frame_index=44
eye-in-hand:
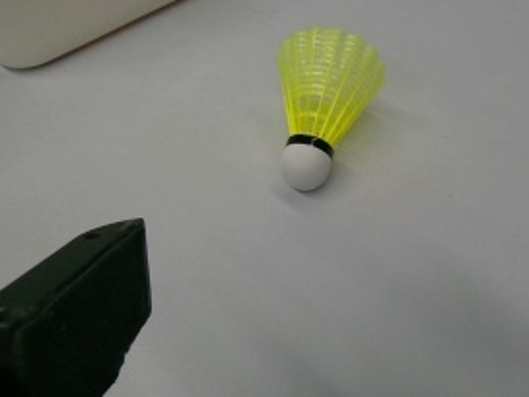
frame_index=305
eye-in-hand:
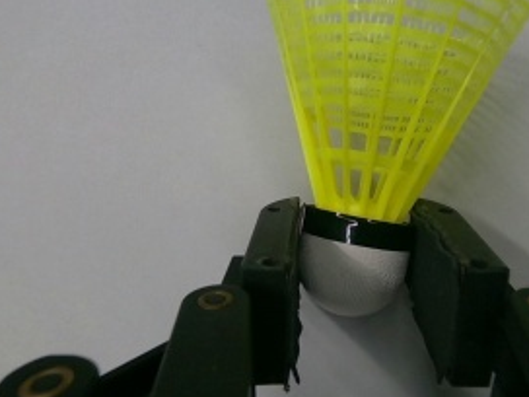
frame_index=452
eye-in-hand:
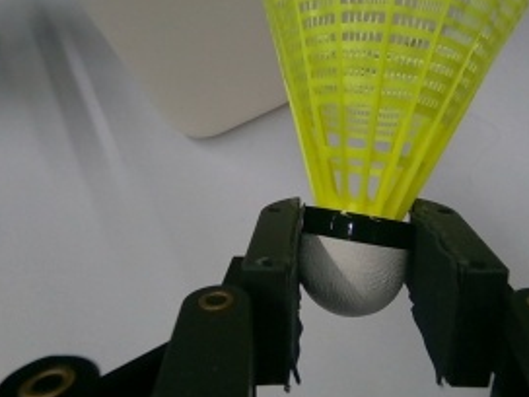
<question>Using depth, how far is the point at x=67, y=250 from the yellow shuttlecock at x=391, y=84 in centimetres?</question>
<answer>approximately 28.1 centimeters</answer>
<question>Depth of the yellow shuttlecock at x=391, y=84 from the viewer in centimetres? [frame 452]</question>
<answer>approximately 6.9 centimeters</answer>
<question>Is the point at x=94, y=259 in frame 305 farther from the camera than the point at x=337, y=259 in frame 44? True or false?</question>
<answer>false</answer>
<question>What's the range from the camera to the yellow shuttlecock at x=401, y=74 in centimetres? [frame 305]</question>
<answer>approximately 6.7 centimeters</answer>
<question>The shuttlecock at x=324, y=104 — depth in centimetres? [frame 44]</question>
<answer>approximately 22.1 centimeters</answer>
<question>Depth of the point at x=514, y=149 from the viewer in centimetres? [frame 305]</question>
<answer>approximately 11.0 centimeters</answer>
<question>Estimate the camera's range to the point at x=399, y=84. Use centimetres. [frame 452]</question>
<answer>approximately 6.9 centimeters</answer>
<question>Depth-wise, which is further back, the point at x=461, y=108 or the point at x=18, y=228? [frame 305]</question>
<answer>the point at x=18, y=228</answer>
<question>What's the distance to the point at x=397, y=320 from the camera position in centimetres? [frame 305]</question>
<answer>approximately 10.6 centimeters</answer>
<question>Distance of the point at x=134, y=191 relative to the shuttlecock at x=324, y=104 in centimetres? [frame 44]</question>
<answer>approximately 11.8 centimeters</answer>
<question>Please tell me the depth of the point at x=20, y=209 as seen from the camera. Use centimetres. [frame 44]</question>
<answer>approximately 25.7 centimeters</answer>
